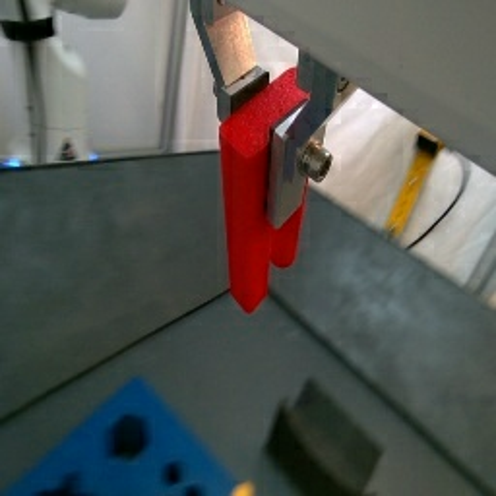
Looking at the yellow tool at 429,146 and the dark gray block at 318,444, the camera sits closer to the dark gray block.
